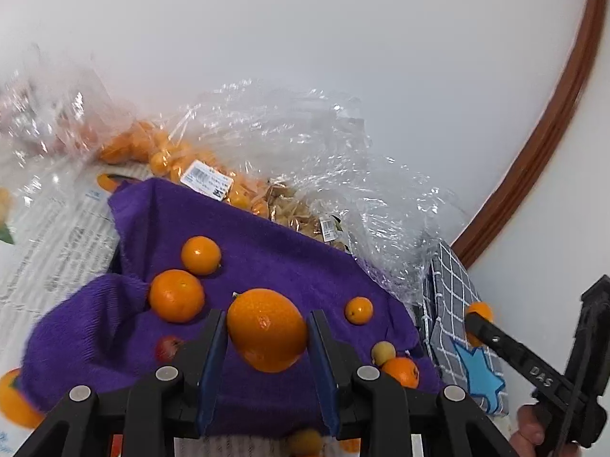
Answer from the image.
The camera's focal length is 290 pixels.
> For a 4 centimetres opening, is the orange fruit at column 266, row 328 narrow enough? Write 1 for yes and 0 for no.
1
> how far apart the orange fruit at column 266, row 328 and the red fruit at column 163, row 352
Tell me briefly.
Estimated: 9.4 centimetres.
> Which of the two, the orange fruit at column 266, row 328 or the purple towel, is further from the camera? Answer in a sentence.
It's the purple towel.
